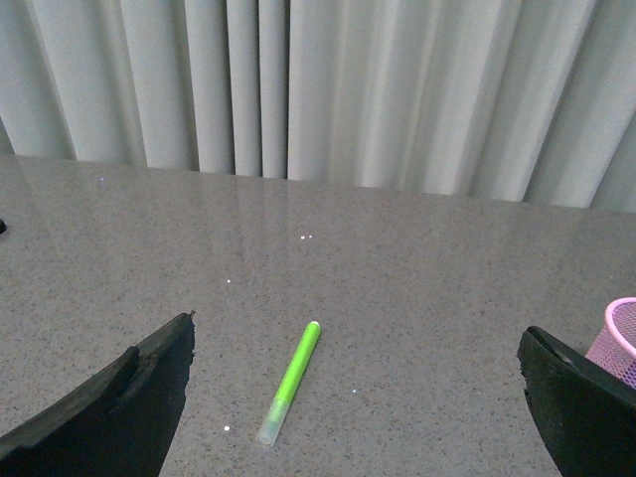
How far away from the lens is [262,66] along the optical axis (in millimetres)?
629

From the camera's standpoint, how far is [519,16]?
585 millimetres

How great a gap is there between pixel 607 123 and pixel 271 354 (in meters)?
0.63

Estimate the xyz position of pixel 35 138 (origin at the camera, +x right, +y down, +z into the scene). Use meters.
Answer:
(-0.549, -0.205, 0.763)

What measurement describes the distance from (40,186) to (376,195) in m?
0.59

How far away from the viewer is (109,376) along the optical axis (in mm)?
73

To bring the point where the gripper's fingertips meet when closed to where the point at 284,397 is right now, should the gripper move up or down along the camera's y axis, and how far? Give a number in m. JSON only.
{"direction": "down", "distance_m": 0.111}

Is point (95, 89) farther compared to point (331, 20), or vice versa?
point (95, 89)

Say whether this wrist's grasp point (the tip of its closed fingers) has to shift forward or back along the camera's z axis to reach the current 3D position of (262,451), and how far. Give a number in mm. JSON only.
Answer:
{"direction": "forward", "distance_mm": 205}

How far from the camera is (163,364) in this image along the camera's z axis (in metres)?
0.08

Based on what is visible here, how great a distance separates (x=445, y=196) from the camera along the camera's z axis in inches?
28.18

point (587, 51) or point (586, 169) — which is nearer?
point (587, 51)

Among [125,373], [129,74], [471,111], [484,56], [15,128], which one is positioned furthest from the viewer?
[15,128]

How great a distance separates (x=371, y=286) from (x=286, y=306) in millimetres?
109

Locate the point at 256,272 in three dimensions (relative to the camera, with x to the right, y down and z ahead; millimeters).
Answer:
(-77, 36, 501)

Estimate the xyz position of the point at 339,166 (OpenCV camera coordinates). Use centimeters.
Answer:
(4.0, -14.4, 73.4)

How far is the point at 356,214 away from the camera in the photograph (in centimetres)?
64.4

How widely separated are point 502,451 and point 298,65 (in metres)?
0.57

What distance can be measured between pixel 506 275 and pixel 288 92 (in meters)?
0.44

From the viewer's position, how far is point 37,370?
0.36 m

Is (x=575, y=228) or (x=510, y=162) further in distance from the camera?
(x=510, y=162)

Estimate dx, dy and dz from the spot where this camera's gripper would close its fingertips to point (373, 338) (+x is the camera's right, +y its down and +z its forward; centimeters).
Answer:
(4.9, 7.7, 31.2)

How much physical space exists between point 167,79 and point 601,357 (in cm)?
71.3

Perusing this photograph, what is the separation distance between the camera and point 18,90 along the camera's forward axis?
27.95 inches

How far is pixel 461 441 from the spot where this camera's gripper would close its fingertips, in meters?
0.28

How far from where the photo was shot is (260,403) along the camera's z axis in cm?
34.3

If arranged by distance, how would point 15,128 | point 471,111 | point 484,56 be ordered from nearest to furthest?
point 484,56 → point 471,111 → point 15,128
